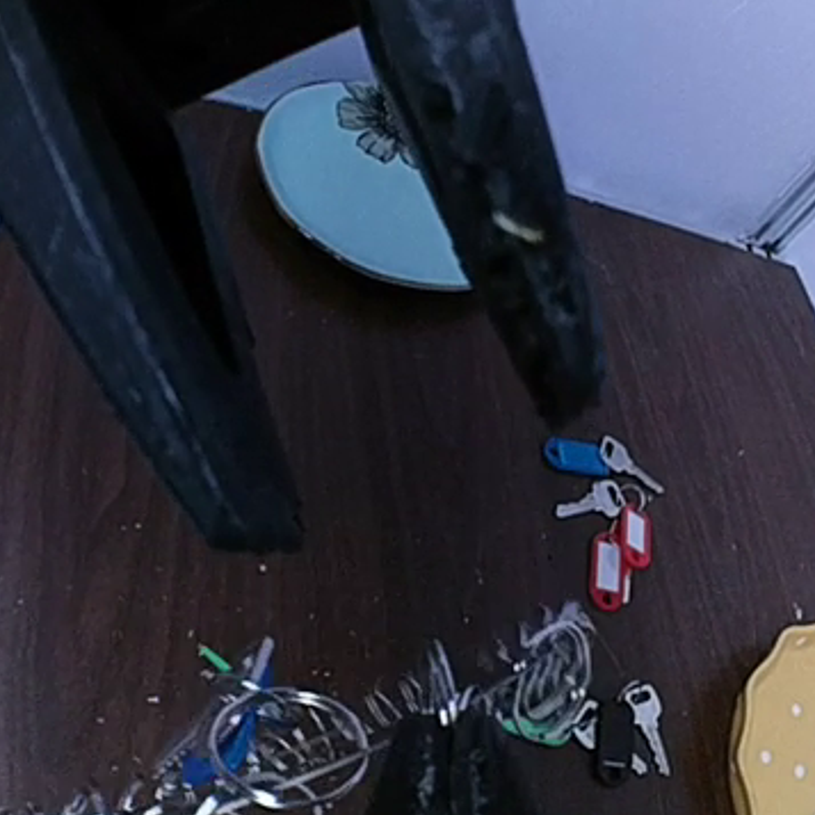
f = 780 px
Operator: In photo terms, if a rope tied to the blue-tagged key near (578, 457) is pulled leftwards, does the blue-tagged key near (578, 457) move toward the centre or away from the centre?
Robot: toward the centre
Operator: Were the blue-tagged key near (578, 457) exchanged with an item placed at the very middle of the picture, in which direction, right or left, would the item be carried?
Robot: right
